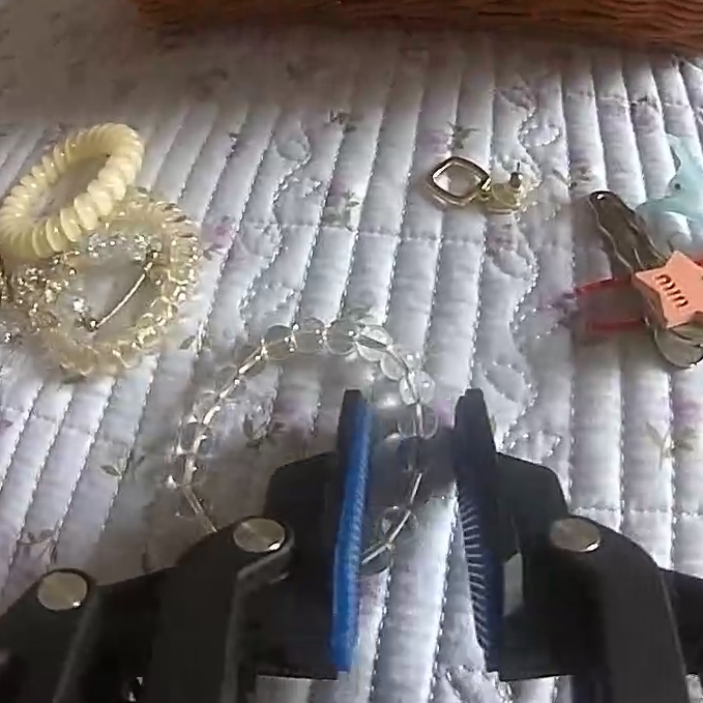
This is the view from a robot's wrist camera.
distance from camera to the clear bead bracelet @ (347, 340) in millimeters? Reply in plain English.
About 146 mm.
